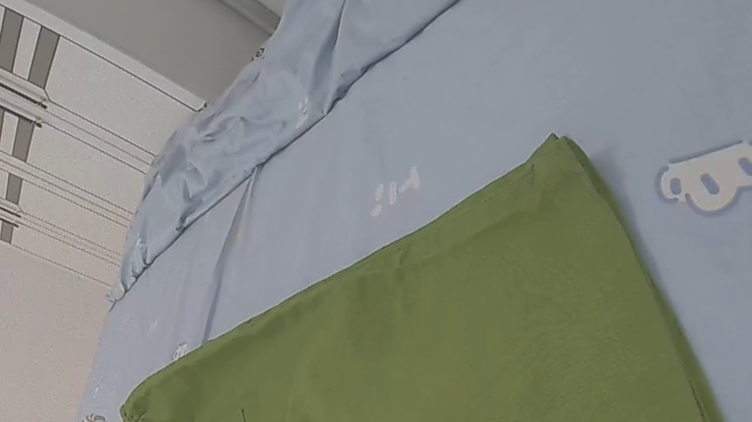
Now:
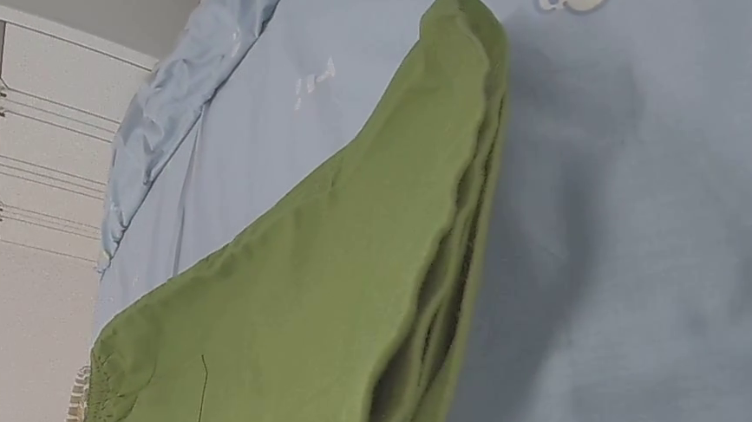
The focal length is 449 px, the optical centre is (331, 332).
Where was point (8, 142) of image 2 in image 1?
[39, 153]
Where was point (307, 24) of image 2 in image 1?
[387, 119]
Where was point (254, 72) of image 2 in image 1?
[319, 151]
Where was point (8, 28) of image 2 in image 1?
[61, 41]
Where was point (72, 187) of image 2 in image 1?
[95, 208]
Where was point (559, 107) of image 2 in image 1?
[672, 308]
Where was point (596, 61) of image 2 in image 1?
[713, 269]
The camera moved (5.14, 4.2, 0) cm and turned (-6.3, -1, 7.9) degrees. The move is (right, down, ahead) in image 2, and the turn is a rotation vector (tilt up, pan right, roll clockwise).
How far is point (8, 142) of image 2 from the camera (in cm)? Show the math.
Match in image 1: (39, 153)
Lens distortion: too large to triangulate
Depth by eye ≈ 137.1 cm
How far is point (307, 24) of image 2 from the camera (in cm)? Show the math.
Match in image 1: (387, 119)
Lens distortion: too large to triangulate
Depth by eye ≈ 37.9 cm
